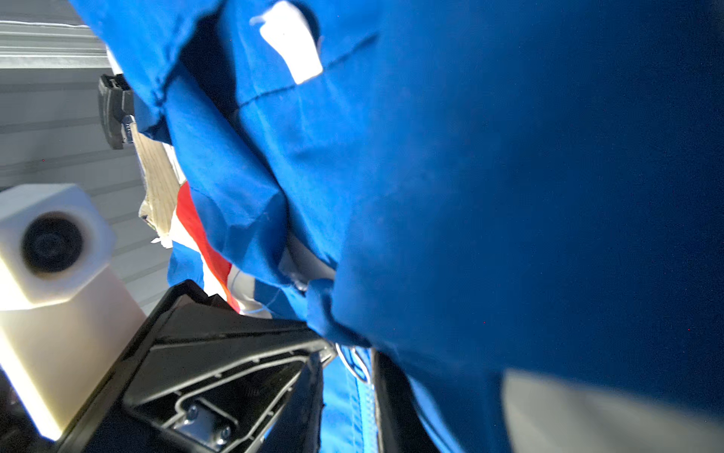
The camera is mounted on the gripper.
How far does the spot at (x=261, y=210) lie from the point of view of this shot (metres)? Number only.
0.095
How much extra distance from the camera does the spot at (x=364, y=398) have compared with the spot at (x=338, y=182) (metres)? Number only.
0.052
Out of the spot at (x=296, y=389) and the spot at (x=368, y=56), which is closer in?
spot at (x=368, y=56)
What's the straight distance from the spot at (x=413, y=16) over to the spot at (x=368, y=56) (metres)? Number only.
0.010
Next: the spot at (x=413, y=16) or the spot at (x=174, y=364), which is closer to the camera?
spot at (x=413, y=16)
